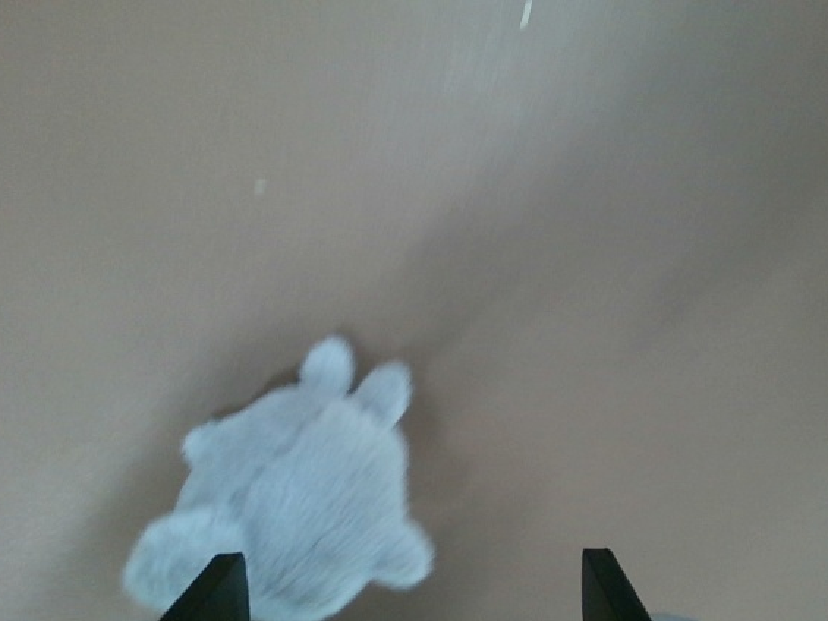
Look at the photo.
to point at the toy how must the gripper move in left right and up down
(Unit: mm) 49 mm left, 2 mm up
Ignoring left-right and up-down, how far ahead of the fingers along the approach axis is the toy, in mm? 55 mm
